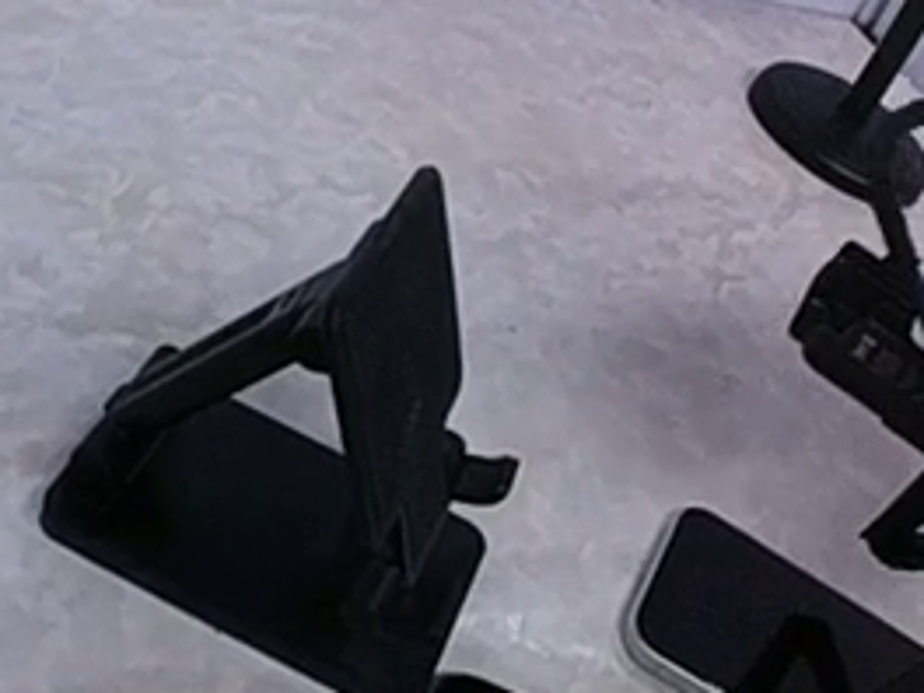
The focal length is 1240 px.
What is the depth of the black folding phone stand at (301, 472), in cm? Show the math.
True size ≈ 12.2 cm
Edges: (216, 629), (442, 214)
Size in the image = sqrt((442 - 216)^2 + (629 - 214)^2) = 473 px
Distance from the camera = focal length * true size / size in the image = 1240 * 12.2 / 473 = 32.0 cm
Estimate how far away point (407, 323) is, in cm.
28.2
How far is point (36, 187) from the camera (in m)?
0.42
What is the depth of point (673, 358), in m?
0.46
